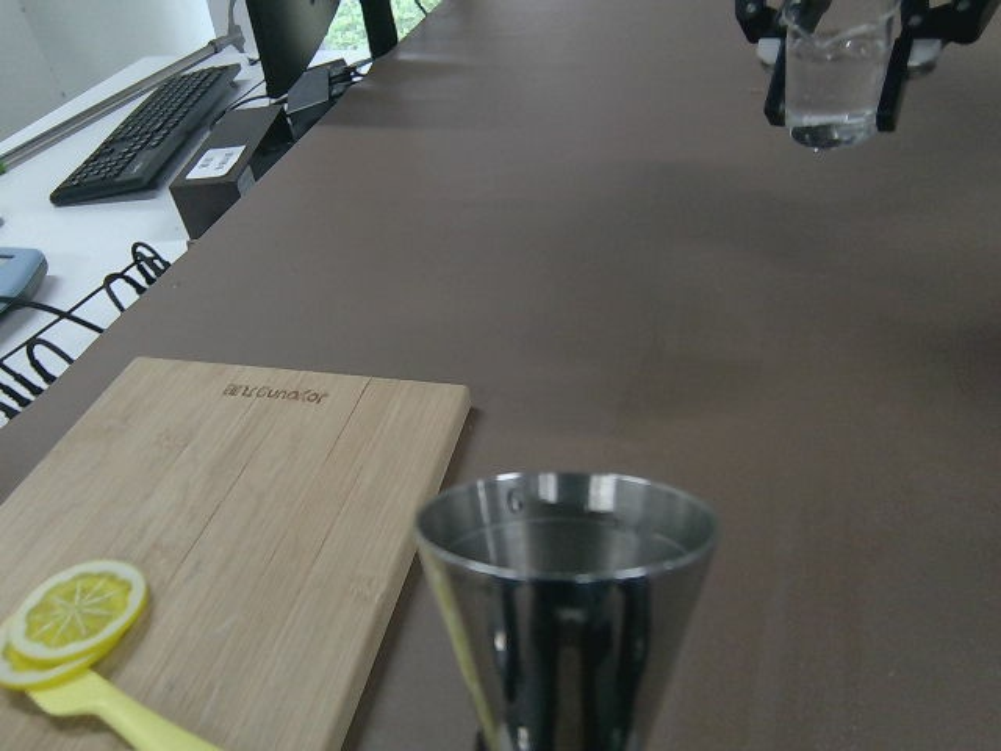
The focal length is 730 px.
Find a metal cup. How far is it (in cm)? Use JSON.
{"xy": [565, 578], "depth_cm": 10.1}
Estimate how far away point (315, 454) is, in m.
0.411
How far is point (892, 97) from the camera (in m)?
0.329
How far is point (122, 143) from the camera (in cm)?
109.0
